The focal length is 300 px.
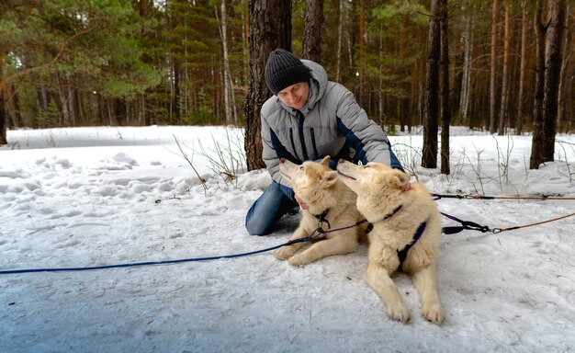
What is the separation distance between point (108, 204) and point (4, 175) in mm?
2313

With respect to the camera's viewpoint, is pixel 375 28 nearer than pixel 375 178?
No

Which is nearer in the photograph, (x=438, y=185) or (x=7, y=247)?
(x=7, y=247)

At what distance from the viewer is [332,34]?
17.8 meters

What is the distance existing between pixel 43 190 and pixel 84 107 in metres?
37.0

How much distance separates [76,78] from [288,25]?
12144 mm

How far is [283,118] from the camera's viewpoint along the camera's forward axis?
299 cm

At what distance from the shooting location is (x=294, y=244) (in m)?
2.58

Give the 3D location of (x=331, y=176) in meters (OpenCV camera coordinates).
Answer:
(0.37, 0.00, 2.48)

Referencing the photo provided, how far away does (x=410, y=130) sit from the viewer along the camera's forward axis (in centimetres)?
1678

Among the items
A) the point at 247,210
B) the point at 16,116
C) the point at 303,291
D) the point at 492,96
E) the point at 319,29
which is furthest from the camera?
the point at 16,116

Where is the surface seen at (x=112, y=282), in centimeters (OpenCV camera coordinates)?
(-121, 73, 204)

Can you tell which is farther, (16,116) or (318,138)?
(16,116)

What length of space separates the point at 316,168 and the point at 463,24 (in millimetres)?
20703

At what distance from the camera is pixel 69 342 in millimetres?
1434

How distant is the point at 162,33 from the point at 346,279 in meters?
24.1

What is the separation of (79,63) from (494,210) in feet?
40.4

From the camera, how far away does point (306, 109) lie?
9.24 feet

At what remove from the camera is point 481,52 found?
2420 centimetres

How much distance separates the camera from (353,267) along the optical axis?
229cm

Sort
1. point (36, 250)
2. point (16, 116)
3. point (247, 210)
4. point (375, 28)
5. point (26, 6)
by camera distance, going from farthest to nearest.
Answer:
point (16, 116), point (375, 28), point (26, 6), point (247, 210), point (36, 250)

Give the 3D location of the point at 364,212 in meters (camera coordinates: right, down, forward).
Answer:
(0.57, 0.27, 2.19)

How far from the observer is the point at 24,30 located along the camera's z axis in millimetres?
8906
